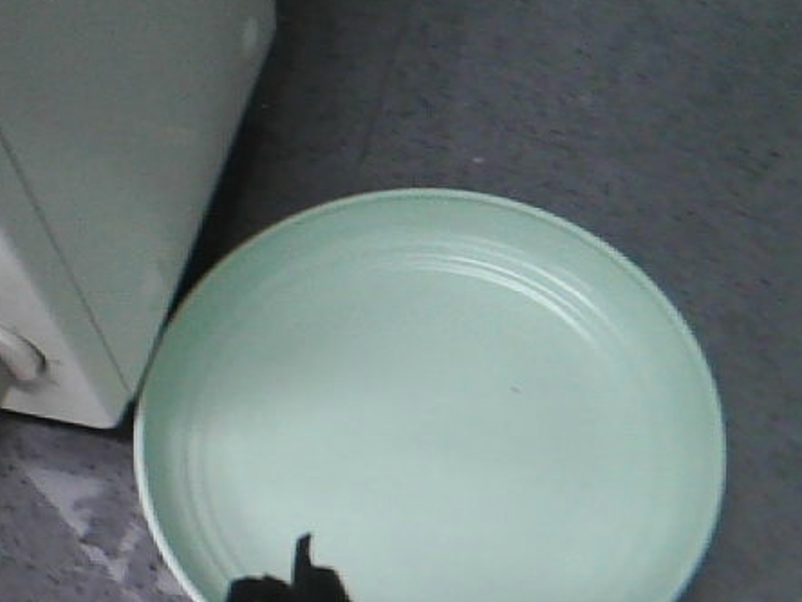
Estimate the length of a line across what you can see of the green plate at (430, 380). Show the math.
True size ~ 19.1 cm
Edge pixels: (168, 329), (705, 547)
Apparent size = sqrt((705 - 168)**2 + (547 - 329)**2) = 580 px
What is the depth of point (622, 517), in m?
0.301
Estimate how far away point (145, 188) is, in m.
0.273
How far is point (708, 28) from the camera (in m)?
0.417
